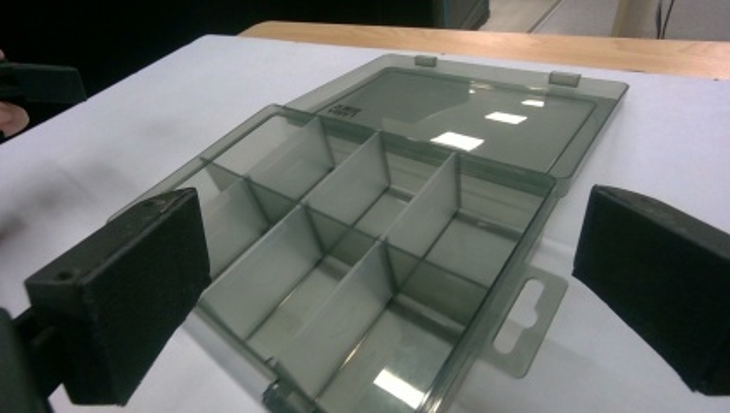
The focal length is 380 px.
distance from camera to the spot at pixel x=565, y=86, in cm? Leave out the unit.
27.4
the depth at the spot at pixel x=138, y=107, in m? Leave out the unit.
0.423
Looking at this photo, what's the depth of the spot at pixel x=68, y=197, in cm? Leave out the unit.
31.8
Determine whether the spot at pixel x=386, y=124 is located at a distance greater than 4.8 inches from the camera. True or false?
True.
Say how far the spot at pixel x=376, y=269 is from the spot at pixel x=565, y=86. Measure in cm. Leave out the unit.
21.6
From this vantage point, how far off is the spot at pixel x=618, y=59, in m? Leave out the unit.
0.328
